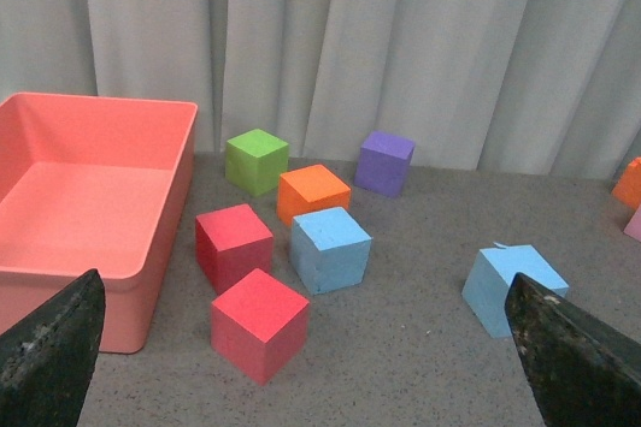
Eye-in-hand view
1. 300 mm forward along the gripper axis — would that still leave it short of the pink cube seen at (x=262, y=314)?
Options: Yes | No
No
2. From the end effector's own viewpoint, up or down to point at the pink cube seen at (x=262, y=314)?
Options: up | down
down
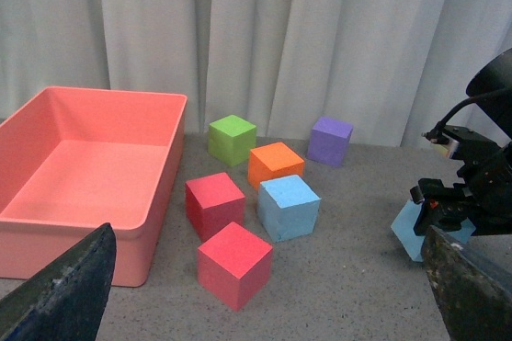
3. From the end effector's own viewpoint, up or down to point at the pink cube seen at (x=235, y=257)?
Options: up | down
down
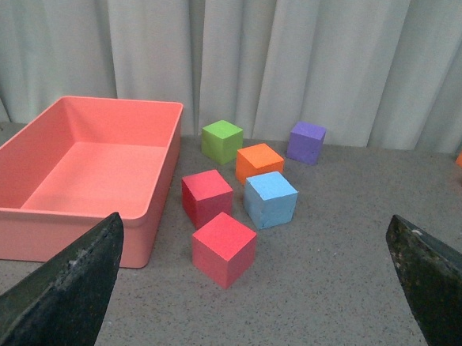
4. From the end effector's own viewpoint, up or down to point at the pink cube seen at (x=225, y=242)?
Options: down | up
down
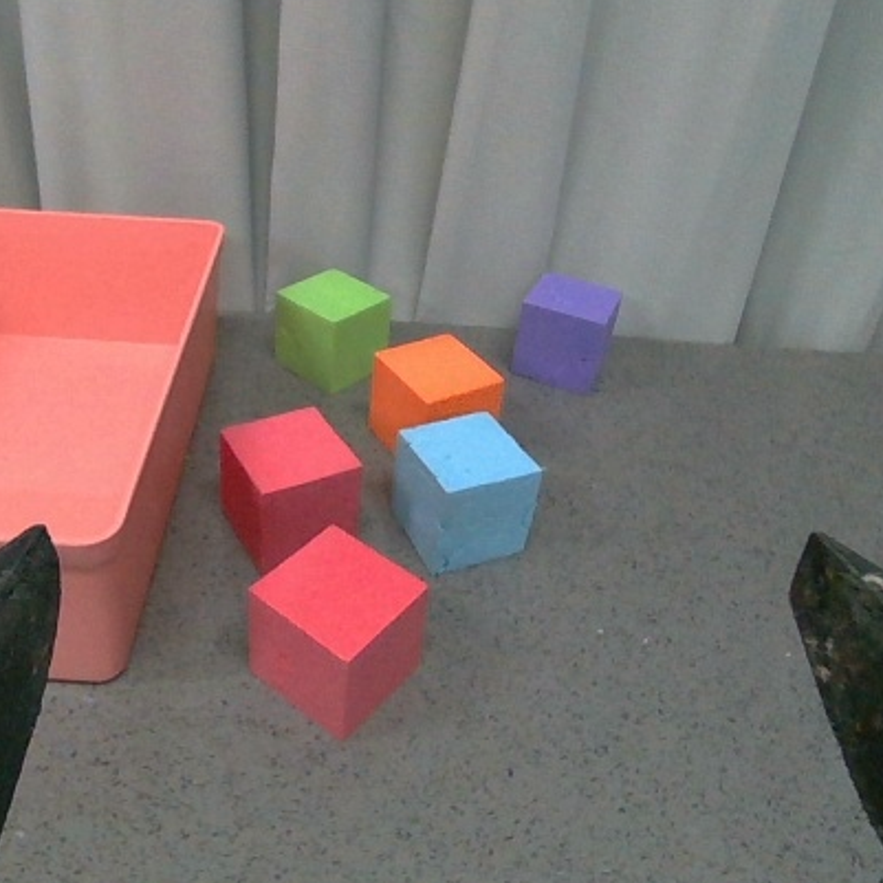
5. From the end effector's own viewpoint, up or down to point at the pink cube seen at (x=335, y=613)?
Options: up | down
down
